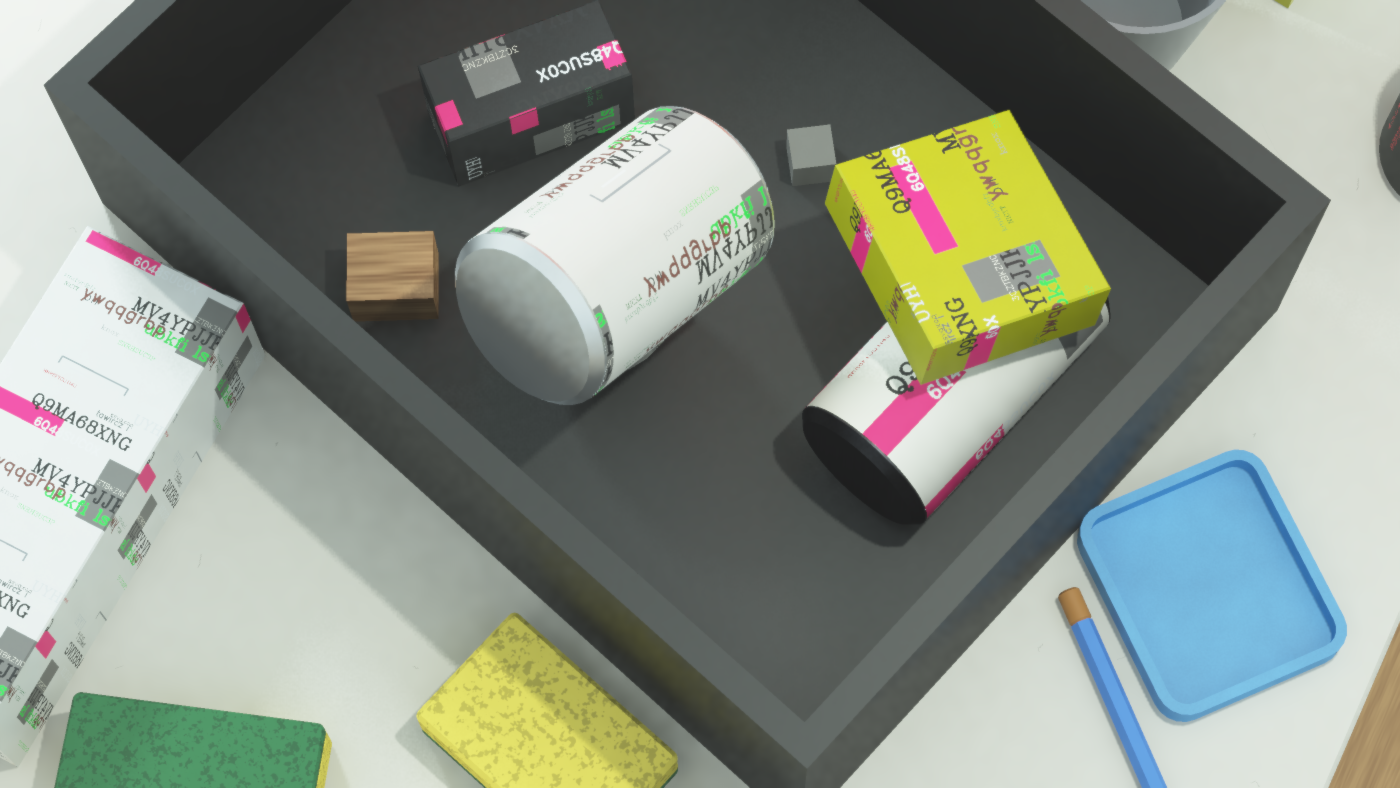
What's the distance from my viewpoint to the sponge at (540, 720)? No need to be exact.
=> 120 centimetres
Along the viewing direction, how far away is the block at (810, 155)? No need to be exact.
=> 128 centimetres
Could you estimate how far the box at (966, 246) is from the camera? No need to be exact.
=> 118 centimetres
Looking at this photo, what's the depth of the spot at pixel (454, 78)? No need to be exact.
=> 126 centimetres
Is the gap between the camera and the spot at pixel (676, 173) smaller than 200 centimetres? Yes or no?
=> Yes
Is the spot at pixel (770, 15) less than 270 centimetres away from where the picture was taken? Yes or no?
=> Yes
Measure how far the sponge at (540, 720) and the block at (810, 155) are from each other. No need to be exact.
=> 27 centimetres
